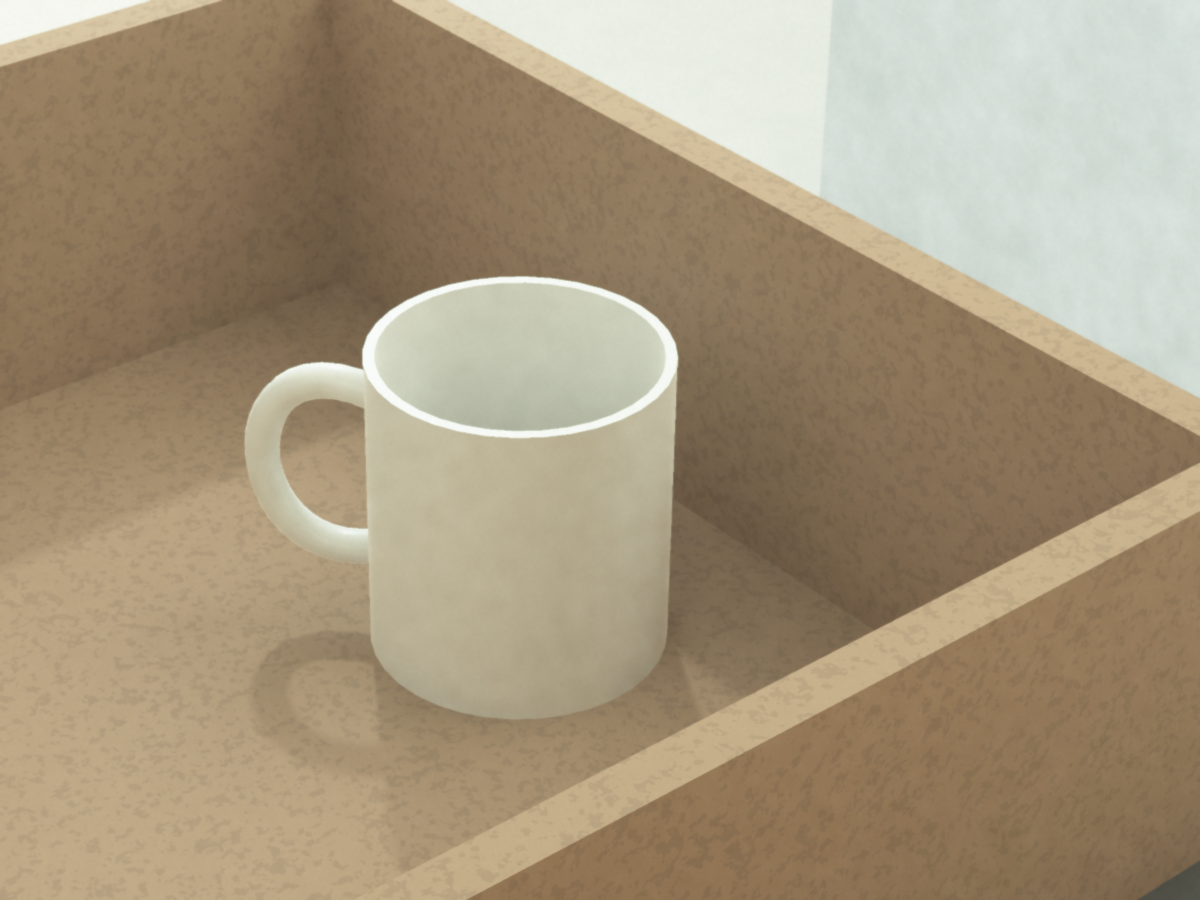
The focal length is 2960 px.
Q1. what is distance of the point at (225, 50) to the camera
Use inches. A rough figure will do.
A1. Roughly 37 in.

Q2. Give me the depth of the point at (467, 585). Use inches. A rough figure will do.
A2. I'd say 31 in.

Q3. How far from the camera would you say the point at (499, 4) is? Use inches. A rough figure will do.
A3. The depth is 126 in.

Q4. How far away from the viewer does the point at (1141, 392) sit? Use inches. A rough figure will do.
A4. Its depth is about 29 in.

Q5. What is the direct line distance between the mug at pixel (499, 517) and the point at (499, 4)? Use inches. A rough figure will do.
A5. Estimated: 97 in.

Q6. What's the depth of the mug at pixel (499, 517) in this frame? Use inches. A rough figure will do.
A6. About 31 in.

Q7. Estimate the distance between the camera and the point at (742, 346). Use inches. A rough figure will do.
A7. It's about 34 in away.

Q8. Let me know whether the point at (746, 879) is farther from the camera than 10 in.
A8. Yes.

